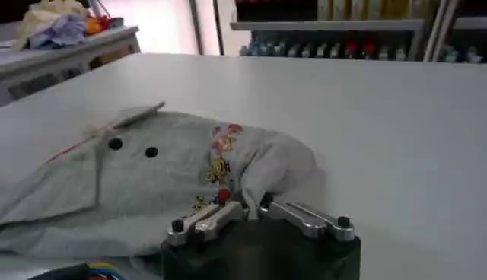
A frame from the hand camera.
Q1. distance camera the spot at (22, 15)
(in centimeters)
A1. It's 106.9 centimeters away.

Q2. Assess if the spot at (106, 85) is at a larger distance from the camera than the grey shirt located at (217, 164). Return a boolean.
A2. true

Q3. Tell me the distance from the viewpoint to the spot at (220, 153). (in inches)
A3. Roughly 10.5 inches from the viewpoint.

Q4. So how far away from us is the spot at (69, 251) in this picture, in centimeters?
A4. The camera is 20.3 centimeters from the spot at (69, 251).

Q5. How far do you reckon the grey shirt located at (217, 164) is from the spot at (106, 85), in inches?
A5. It's about 16.3 inches.

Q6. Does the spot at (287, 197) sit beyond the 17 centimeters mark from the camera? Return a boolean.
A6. true

